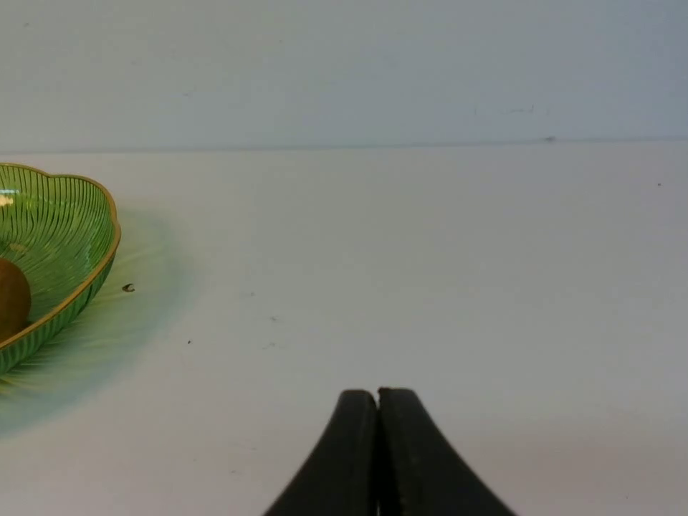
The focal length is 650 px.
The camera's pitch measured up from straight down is 56°.
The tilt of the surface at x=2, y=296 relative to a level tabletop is 54°.
